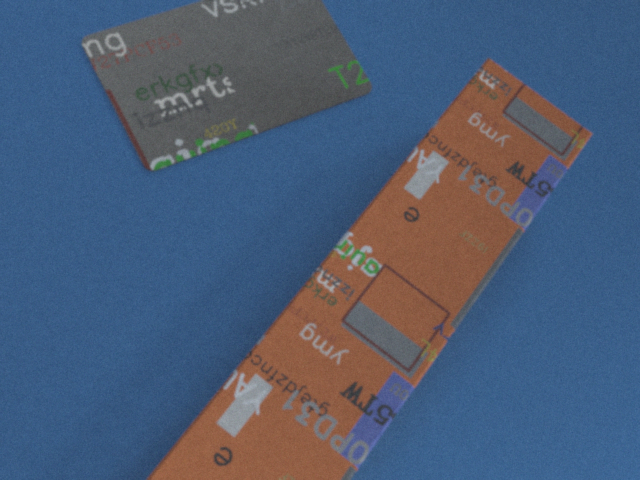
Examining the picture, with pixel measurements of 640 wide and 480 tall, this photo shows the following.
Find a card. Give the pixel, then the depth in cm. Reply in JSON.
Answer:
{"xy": [222, 73], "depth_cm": 35.3}

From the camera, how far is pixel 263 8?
367 millimetres

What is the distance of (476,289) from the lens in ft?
0.957

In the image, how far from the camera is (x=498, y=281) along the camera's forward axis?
1.130ft

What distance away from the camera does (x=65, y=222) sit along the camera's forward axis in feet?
1.049

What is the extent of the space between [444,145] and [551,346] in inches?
3.12

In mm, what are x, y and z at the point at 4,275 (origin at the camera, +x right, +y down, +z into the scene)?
(-93, 10, 309)

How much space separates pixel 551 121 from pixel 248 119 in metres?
0.098

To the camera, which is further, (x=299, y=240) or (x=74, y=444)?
(x=299, y=240)

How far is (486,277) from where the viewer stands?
294 mm

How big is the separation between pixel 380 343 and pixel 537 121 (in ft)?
0.298

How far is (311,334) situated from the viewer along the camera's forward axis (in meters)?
0.275

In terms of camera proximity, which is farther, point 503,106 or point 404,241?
point 503,106

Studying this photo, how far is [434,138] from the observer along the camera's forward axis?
1.014 ft

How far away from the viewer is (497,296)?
342 mm

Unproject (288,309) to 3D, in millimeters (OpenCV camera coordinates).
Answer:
(-8, 18, 277)

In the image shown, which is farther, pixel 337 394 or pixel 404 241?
pixel 404 241

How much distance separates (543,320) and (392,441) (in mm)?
68
